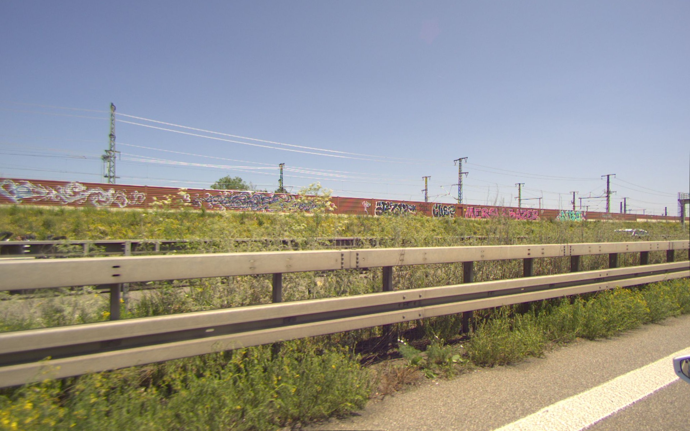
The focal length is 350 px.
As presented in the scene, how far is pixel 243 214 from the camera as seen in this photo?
113ft

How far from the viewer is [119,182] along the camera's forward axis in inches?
1231

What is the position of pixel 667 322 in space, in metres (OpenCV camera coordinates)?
(4.68, 1.47, 5.18)

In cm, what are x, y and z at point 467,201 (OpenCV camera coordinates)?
(1815, -242, 5386)

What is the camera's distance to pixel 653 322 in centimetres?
528

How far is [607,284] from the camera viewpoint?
19.1ft

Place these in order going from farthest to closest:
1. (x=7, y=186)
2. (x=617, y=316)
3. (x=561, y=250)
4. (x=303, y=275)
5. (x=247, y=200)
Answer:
1. (x=247, y=200)
2. (x=7, y=186)
3. (x=561, y=250)
4. (x=617, y=316)
5. (x=303, y=275)

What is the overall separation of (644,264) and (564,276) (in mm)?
2733

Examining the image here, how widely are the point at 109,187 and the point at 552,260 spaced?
3462 centimetres

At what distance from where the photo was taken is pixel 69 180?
96.8 ft

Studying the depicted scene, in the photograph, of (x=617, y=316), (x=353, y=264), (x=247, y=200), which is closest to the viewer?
(x=353, y=264)

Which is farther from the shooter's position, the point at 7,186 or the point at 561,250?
the point at 7,186

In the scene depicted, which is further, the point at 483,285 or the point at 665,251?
the point at 665,251

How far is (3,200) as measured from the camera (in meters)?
27.4

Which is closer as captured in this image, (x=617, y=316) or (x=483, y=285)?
(x=483, y=285)

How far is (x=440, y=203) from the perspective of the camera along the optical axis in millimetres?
50892

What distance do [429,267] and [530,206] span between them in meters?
64.1

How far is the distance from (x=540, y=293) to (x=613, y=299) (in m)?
1.25

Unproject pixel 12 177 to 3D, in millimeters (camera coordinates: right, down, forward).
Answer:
(-26232, -3031, 27703)

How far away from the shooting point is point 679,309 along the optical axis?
606 cm

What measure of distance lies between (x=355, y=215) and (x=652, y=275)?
35307 millimetres

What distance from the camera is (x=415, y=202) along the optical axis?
1916 inches

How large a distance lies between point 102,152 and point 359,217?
93.9 feet
